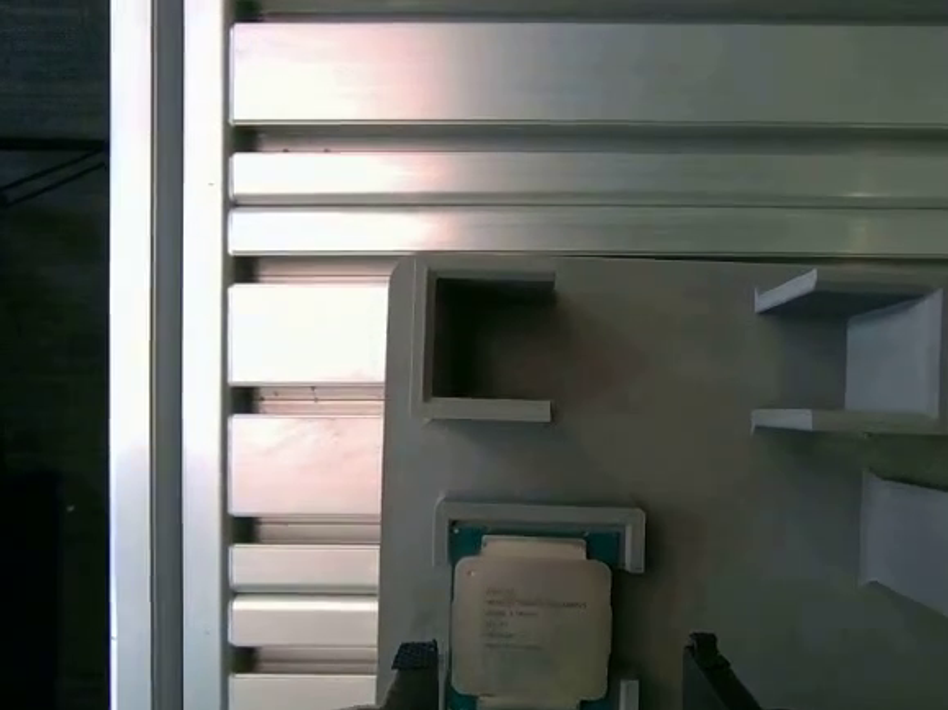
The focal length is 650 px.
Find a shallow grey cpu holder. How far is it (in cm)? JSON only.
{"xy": [863, 363], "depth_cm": 18.0}
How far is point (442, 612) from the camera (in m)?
0.189
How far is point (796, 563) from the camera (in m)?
0.190
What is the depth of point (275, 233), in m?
0.197
